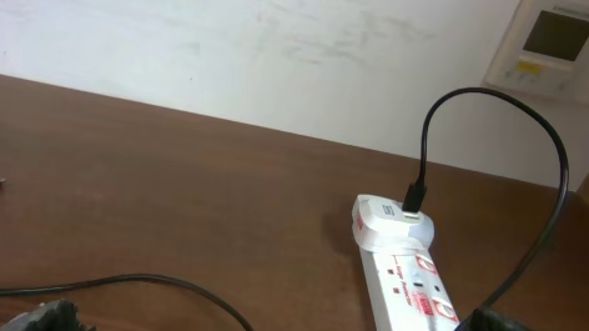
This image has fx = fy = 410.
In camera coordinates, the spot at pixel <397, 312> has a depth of 31.5 centimetres.
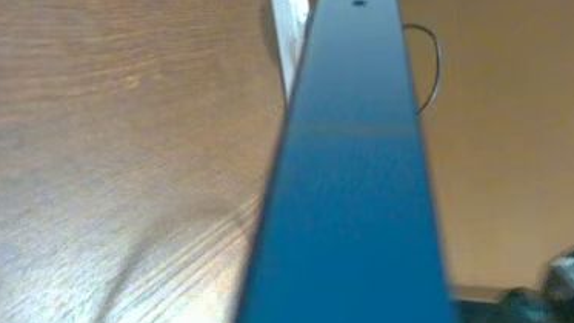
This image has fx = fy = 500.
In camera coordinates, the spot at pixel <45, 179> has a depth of 30.7 centimetres.
